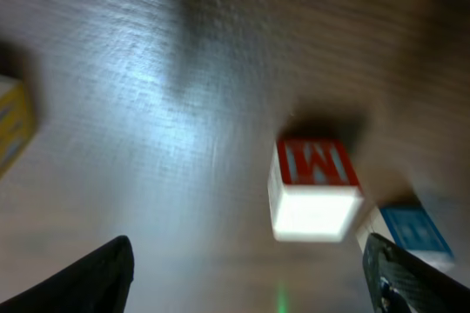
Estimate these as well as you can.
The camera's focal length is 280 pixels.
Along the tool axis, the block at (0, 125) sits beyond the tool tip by 1.9 cm.
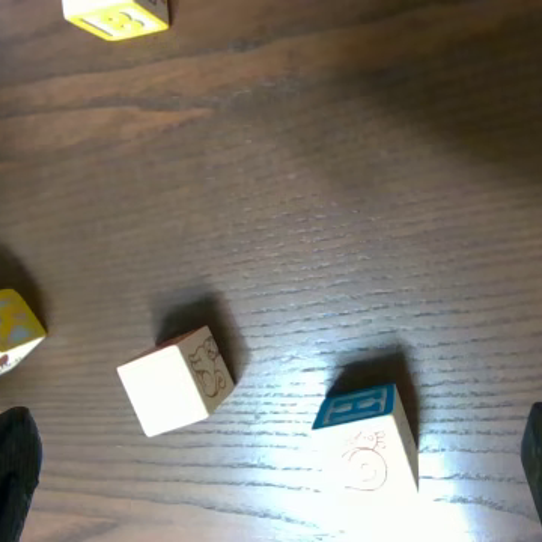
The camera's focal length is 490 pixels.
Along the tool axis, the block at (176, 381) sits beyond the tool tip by 7.8 cm.
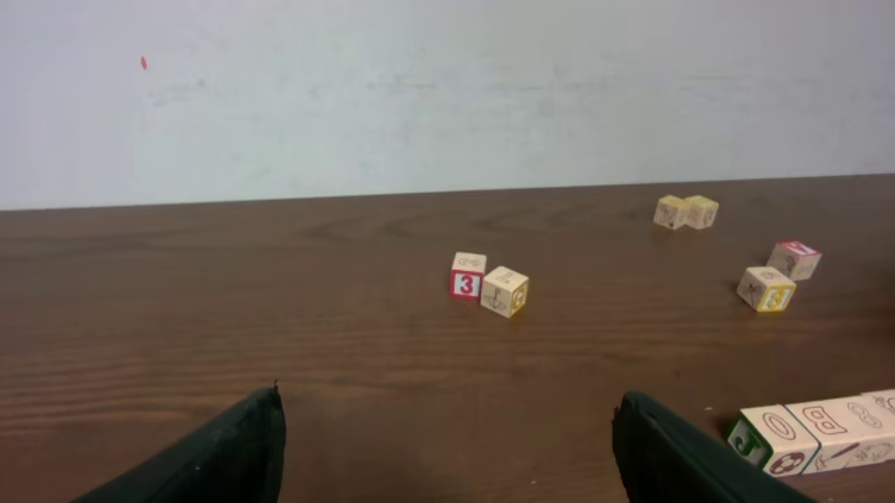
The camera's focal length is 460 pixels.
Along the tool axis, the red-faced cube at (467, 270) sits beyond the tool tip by 28.5 cm.
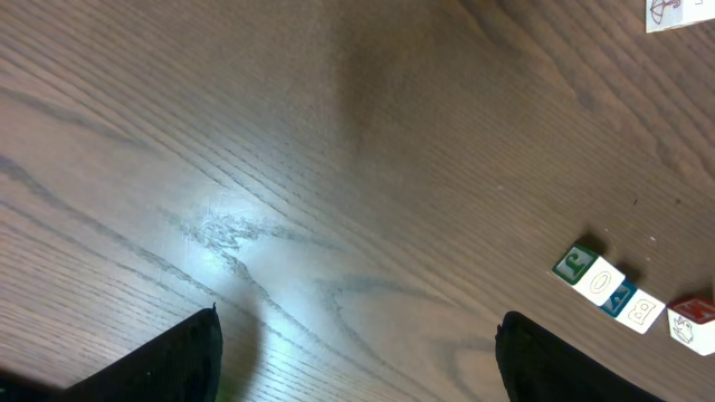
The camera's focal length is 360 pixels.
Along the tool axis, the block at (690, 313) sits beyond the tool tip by 16.0 cm.
